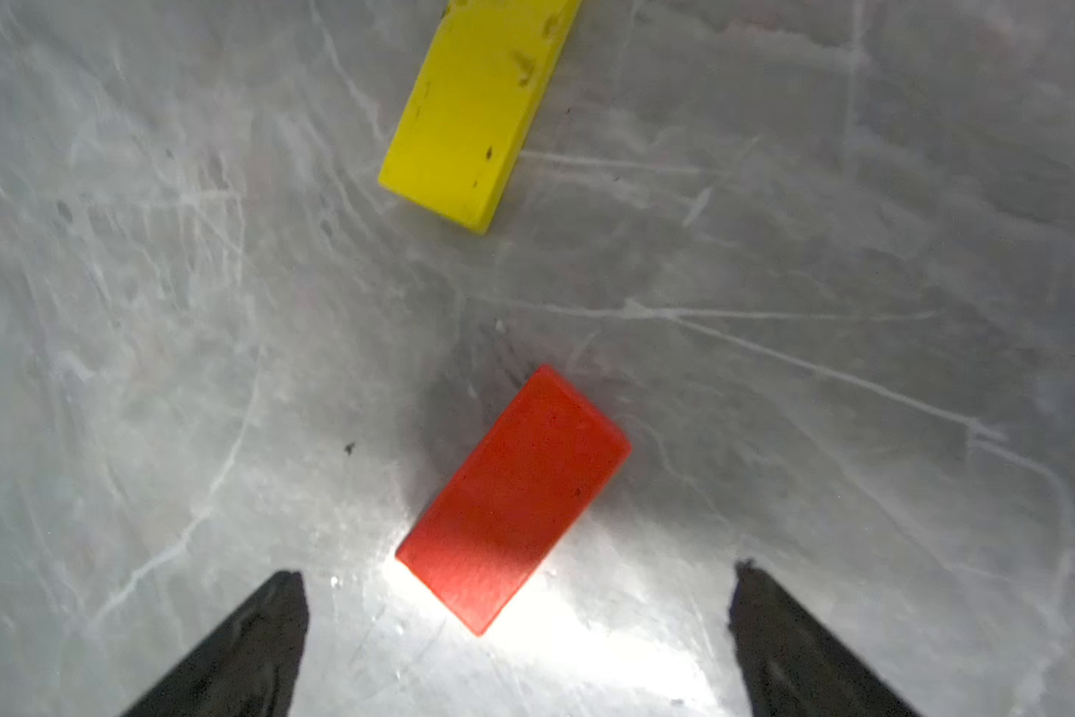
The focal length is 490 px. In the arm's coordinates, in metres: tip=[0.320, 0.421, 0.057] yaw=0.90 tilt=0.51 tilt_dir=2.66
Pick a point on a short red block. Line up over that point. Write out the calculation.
Short red block: pixel (513, 499)
Where the gripper would land: (511, 547)
Offset right in the image ≈ 0.001 m
Offset up in the image ≈ 0.011 m
Image right, in the arm's axes = (cos(yaw), sin(yaw)) = (cos(0.90), sin(0.90)) = (0.622, 0.783)
Image up, in the arm's axes = (-sin(yaw), cos(yaw)) = (-0.783, 0.622)
Move = offset right · image right + offset up · image up = 0.001 · (0.622, 0.783) + 0.011 · (-0.783, 0.622) = (-0.008, 0.008) m
Target = tip + move = (0.320, 0.421) + (-0.008, 0.008) = (0.312, 0.429) m
Length of the move = √((-0.008)² + 0.008²) = 0.011 m
Lined up to begin with (within 0.02 m)? 0.011 < 0.02, so yes
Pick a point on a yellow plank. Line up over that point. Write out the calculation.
Yellow plank: pixel (498, 51)
Where the gripper would land: (511, 547)
Offset right in the image ≈ -0.003 m
Offset up in the image ≈ 0.114 m
Image right, in the arm's axes = (cos(yaw), sin(yaw)) = (cos(0.90), sin(0.90)) = (0.622, 0.783)
Image up, in the arm's axes = (-sin(yaw), cos(yaw)) = (-0.783, 0.622)
Move = offset right · image right + offset up · image up = -0.003 · (0.622, 0.783) + 0.114 · (-0.783, 0.622) = (-0.091, 0.069) m
Target = tip + move = (0.320, 0.421) + (-0.091, 0.069) = (0.229, 0.490) m
Length of the move = √((-0.091)² + 0.069²) = 0.114 m
Lined up to begin with (within 0.02 m)? 0.114 ≥ 0.02, so no
